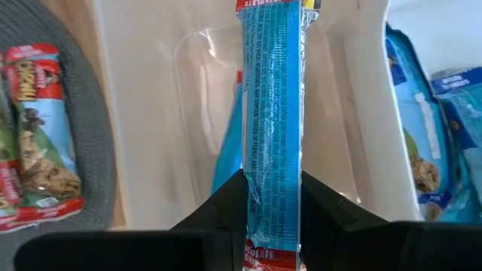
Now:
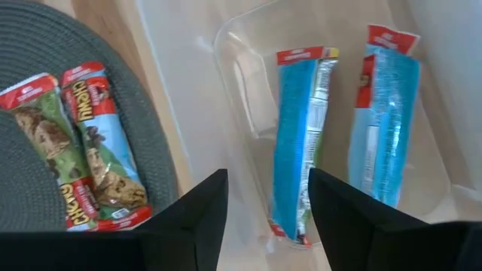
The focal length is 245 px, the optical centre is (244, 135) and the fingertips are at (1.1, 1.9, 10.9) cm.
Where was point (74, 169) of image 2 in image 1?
[2, 150]
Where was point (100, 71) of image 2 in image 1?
[52, 55]
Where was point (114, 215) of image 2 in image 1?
[39, 203]
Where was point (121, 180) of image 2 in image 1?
[55, 168]
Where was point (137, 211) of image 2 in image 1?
[67, 202]
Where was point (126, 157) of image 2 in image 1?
[65, 146]
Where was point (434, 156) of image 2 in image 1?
[349, 182]
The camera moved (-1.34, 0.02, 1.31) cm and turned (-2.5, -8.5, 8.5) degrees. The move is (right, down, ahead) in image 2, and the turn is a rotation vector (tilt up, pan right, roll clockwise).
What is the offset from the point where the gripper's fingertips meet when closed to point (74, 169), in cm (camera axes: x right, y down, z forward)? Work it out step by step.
Same point in image 1: (2, 150)
Lens distortion: small
With the camera's turn undone = (2, 150) rotated by (2.5, 8.5, -8.5) degrees = (69, 167)
Disparity in x = 69 − 74 = -5 px, too small to triangulate
Estimated depth ≈ 17.6 cm
Right of the camera ≈ -12.4 cm
Down from the camera ≈ 2.5 cm
From the fingertips = (right, down, depth) − fingertips = (-12.4, 2.5, 17.6) − (1.1, 1.9, 10.9) = (-13.5, 0.6, 6.7) cm
If I closed now, would that point be between the fingertips? no
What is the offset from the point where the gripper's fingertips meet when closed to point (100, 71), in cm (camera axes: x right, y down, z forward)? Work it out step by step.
Same point in image 1: (52, 55)
Lens distortion: small
With the camera's turn undone = (52, 55) rotated by (2.5, 8.5, -8.5) degrees = (94, 76)
Disparity in x = 94 − 100 = -6 px, too small to triangulate
Estimated depth ≈ 18.6 cm
Right of the camera ≈ -11.1 cm
Down from the camera ≈ -4.9 cm
From the fingertips = (right, down, depth) − fingertips = (-11.1, -4.9, 18.6) − (1.1, 1.9, 10.9) = (-12.2, -6.8, 7.7) cm
If I closed now, would that point be between the fingertips? no
